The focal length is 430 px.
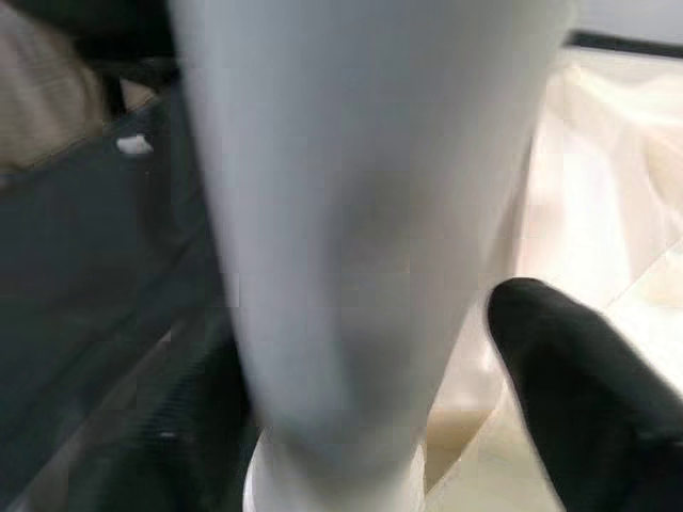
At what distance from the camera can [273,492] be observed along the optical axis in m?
0.089

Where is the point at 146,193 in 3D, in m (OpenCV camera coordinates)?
(-0.124, -0.037, 0.270)

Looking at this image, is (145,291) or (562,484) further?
(145,291)

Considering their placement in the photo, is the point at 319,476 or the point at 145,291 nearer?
the point at 319,476

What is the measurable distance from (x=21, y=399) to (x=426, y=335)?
0.590 ft

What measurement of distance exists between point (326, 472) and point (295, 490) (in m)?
0.013

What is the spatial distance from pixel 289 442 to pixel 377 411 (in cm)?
1.9

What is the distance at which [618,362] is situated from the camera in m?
0.065

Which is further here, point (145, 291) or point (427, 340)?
point (145, 291)

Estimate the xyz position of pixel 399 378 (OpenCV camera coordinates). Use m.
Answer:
(0.009, 0.019, 0.064)

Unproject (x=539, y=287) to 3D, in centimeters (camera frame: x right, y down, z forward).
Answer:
(4.2, 0.8, 9.1)

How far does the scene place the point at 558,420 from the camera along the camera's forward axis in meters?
0.070

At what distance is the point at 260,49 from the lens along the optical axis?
0.154 feet

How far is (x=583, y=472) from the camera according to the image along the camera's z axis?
65 mm

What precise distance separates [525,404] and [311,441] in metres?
0.039

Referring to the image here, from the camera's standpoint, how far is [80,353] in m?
0.183

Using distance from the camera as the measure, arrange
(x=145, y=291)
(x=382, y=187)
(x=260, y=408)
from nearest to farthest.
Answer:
(x=382, y=187), (x=260, y=408), (x=145, y=291)

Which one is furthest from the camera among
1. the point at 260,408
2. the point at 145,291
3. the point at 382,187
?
the point at 145,291

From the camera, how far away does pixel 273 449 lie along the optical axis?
0.080m

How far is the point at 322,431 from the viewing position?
7.0 cm

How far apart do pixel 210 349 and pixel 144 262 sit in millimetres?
179

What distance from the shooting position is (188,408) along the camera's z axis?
2.34 inches
